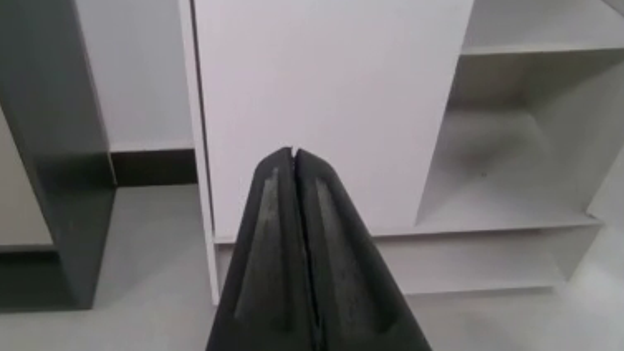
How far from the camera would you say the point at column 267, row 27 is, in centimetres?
39.2 cm
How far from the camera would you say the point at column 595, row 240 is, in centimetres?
60.2 cm
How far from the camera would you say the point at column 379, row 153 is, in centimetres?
48.7 cm
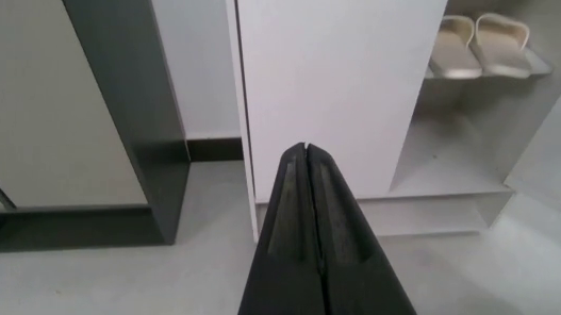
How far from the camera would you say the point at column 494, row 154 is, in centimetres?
56.4 cm
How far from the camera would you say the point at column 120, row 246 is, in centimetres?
58.4 cm
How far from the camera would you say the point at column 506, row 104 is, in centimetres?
53.8 cm
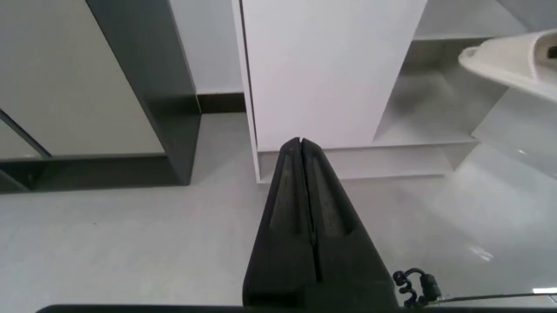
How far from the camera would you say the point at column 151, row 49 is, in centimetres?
43.1 cm
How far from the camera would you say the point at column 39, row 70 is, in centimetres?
35.2 cm
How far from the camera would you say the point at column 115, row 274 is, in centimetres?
49.3 cm
